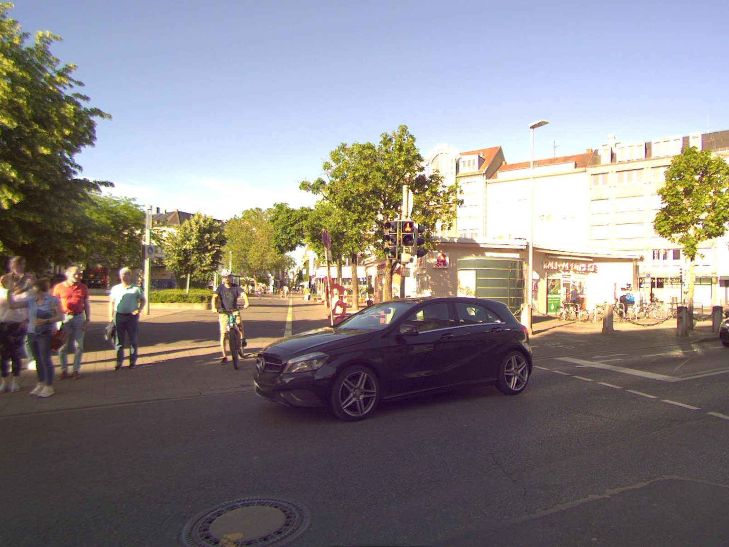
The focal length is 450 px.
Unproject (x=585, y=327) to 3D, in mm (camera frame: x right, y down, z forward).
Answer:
(8778, 2076, 17447)

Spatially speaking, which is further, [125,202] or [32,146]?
[125,202]

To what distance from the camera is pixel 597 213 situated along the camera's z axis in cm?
5536

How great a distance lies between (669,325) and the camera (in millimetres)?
19514

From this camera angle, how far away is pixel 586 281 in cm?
2902

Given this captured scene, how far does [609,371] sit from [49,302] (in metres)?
9.64

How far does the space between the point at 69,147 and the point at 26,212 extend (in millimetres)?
2359

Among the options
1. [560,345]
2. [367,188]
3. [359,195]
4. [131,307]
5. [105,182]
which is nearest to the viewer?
[131,307]

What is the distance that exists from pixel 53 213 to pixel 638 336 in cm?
1744

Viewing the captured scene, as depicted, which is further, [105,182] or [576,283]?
[576,283]

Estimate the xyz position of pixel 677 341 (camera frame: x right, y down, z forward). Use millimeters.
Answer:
(10625, 2200, 14821)

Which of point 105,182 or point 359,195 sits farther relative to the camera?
point 359,195

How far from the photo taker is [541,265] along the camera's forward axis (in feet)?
87.0

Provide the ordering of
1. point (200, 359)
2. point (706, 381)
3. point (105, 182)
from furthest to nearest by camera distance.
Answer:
point (105, 182)
point (200, 359)
point (706, 381)

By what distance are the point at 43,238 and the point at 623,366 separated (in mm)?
12850

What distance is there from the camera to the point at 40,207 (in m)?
9.92

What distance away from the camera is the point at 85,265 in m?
10.5

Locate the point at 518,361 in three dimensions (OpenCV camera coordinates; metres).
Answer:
(2.34, 1.28, 6.70)

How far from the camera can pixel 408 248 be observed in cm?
1004

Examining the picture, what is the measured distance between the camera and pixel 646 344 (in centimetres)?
1378

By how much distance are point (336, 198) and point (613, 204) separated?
49.3 metres

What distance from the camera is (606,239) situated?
179 ft

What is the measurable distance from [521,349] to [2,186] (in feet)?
32.3
